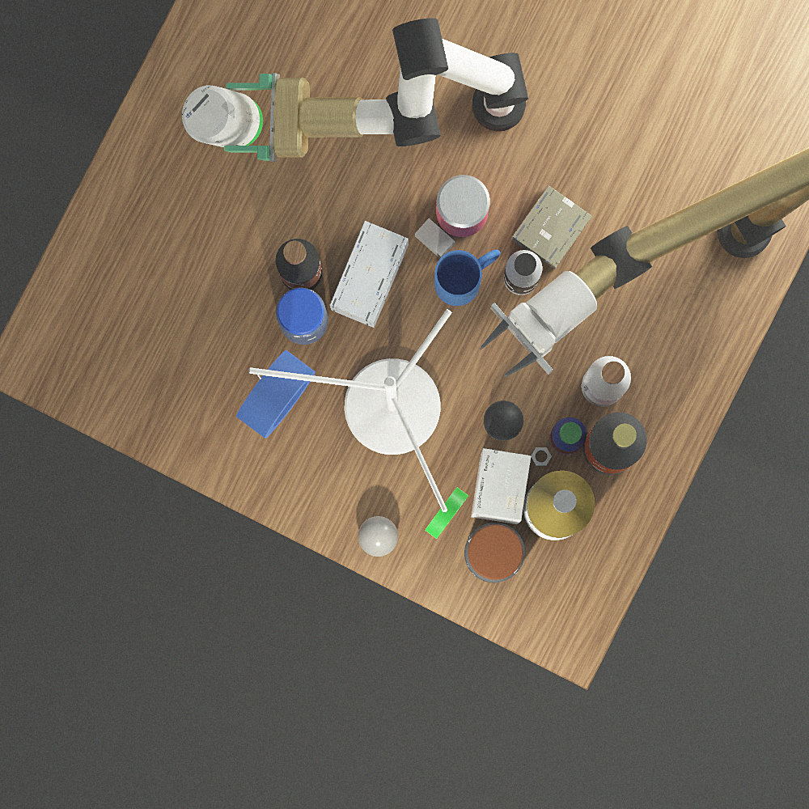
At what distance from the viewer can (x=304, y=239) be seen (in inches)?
162.66

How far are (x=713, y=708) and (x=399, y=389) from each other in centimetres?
111.2

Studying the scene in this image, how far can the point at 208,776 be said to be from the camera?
491.3cm

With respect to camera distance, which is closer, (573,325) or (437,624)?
(573,325)

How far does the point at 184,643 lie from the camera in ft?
16.17

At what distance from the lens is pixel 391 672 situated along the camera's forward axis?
16.157ft

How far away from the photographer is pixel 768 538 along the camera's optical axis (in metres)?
4.94

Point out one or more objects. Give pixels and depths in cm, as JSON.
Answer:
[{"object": "jar", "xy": [302, 315], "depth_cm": 399.0}]

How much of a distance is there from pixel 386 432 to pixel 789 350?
1.11 metres

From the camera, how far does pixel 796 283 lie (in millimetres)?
4970

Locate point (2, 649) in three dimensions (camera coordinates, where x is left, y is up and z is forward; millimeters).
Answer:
(682, -415, 4929)

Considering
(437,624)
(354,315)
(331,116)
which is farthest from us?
(437,624)

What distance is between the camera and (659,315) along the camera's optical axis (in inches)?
162.29

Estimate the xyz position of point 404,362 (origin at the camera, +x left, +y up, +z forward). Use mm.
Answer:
(1, 60, 4104)

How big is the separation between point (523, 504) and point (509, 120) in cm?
54.3

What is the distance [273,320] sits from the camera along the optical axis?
4123mm

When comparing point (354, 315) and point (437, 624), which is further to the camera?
point (437, 624)

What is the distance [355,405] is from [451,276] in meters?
0.23
